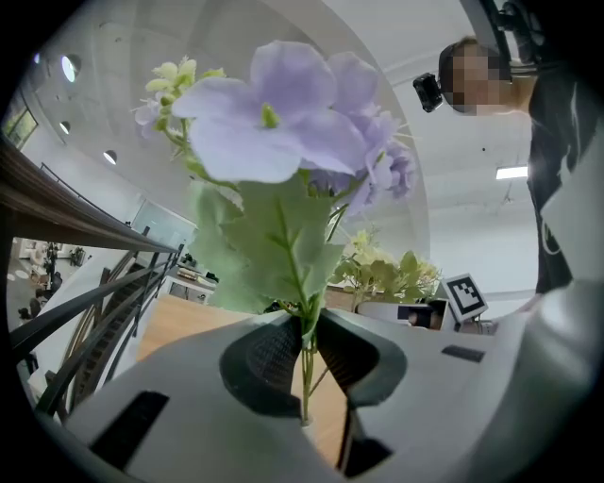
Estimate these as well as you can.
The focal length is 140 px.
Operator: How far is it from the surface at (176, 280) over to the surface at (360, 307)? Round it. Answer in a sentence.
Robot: From the surface at (176, 280) to the surface at (360, 307) it is 179 centimeters.
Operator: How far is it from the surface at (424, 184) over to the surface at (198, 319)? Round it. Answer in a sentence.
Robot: From the surface at (424, 184) to the surface at (198, 319) it is 192 centimeters.
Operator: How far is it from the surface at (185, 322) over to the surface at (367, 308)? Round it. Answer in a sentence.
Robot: From the surface at (185, 322) to the surface at (367, 308) it is 68 centimeters.
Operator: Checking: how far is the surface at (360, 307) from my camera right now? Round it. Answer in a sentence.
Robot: The depth at the surface at (360, 307) is 18 centimeters.
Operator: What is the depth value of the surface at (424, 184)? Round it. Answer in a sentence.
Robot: In this image, the depth of the surface at (424, 184) is roughly 104 centimeters.
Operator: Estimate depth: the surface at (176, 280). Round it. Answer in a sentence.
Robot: The camera sees the surface at (176, 280) at a depth of 120 centimeters.
